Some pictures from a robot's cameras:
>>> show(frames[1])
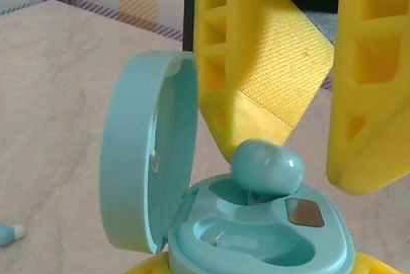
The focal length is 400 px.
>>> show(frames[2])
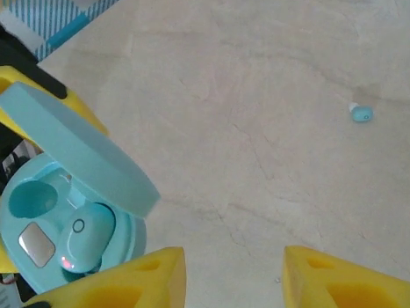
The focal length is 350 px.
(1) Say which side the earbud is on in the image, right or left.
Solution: left
